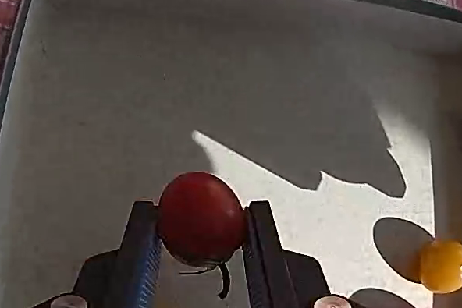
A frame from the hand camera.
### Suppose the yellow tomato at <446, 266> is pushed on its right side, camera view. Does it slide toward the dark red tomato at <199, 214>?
yes

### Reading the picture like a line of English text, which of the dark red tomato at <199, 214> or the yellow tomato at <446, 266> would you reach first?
the dark red tomato

